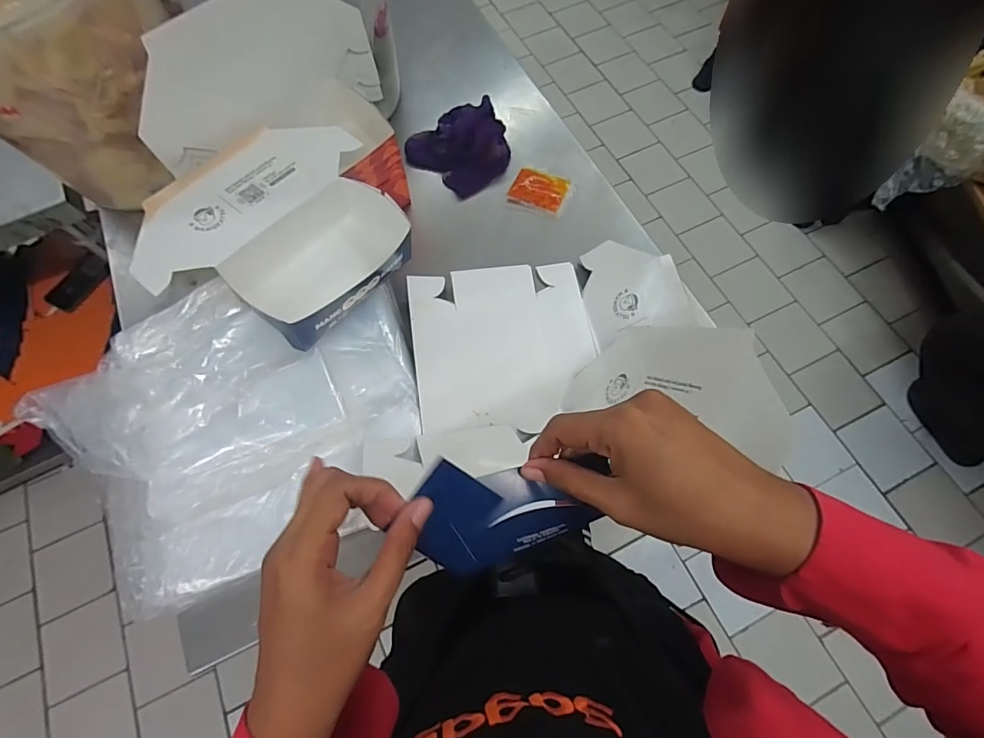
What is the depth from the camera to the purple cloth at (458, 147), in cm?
69.1
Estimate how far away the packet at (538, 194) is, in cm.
67.6
